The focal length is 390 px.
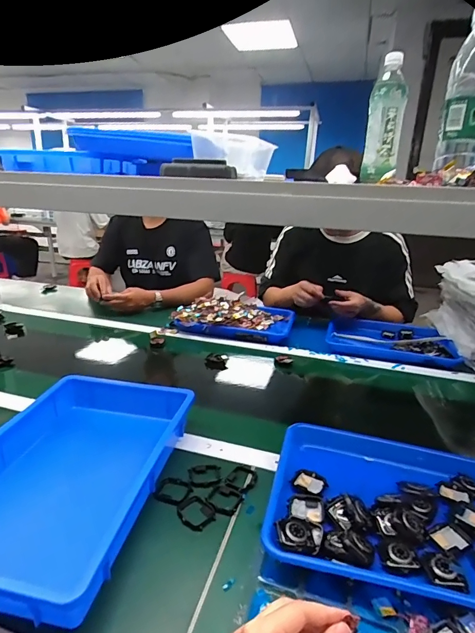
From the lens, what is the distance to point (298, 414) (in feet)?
4.045

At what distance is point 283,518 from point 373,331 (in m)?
0.652

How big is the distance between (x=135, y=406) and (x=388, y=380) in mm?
734

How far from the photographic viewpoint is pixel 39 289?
1389mm

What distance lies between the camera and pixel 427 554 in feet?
1.384

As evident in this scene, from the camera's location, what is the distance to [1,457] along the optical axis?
54.6 cm

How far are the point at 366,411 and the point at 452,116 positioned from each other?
818 mm

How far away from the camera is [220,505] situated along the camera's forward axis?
1.663 ft

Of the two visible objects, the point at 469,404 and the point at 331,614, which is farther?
the point at 469,404

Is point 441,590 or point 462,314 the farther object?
point 462,314

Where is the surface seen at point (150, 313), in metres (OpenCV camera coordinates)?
(-0.273, -0.009, 1.234)

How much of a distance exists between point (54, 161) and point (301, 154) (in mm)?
2211

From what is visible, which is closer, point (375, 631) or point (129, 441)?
point (375, 631)

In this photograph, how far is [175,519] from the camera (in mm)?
493

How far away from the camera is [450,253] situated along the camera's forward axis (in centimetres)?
90.3

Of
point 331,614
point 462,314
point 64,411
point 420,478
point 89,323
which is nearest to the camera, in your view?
point 331,614

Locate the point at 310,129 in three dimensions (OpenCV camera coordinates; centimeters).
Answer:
(47.5, -122.1, 255.8)

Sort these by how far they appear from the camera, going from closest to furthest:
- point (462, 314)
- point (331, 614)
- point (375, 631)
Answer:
point (331, 614) → point (375, 631) → point (462, 314)

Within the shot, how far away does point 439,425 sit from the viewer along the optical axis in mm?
916

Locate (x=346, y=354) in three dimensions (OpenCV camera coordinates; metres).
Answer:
(0.259, 0.091, 0.934)

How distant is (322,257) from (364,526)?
80.6cm

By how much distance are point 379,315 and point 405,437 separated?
0.350m

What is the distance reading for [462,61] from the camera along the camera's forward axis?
0.518m
